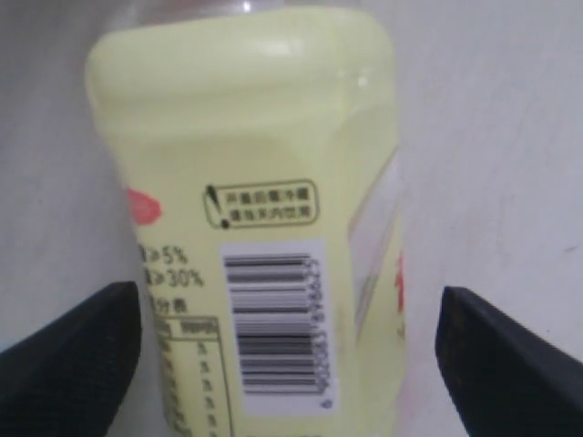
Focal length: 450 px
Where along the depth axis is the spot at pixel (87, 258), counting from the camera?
Depth: 0.147 meters.
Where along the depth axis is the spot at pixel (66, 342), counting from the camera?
Depth: 0.084 meters.
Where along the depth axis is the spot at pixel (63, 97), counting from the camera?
Depth: 0.132 meters.
